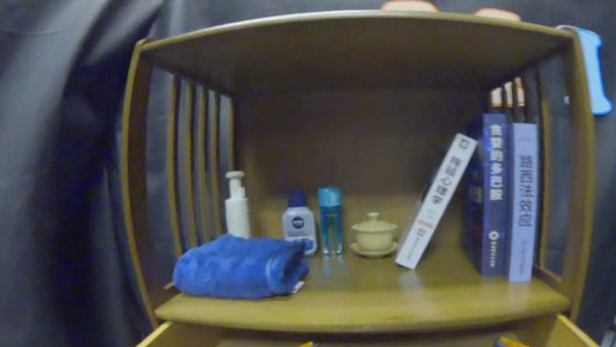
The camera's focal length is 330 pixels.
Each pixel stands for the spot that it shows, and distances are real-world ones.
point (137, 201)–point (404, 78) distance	19.1 inches.
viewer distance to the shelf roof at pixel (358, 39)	15.9 inches.
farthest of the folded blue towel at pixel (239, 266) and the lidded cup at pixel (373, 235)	The lidded cup.
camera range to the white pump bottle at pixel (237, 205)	24.0 inches.
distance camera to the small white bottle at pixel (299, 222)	24.8 inches.
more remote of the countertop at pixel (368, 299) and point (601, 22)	Point (601, 22).
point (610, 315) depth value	24.0 inches.
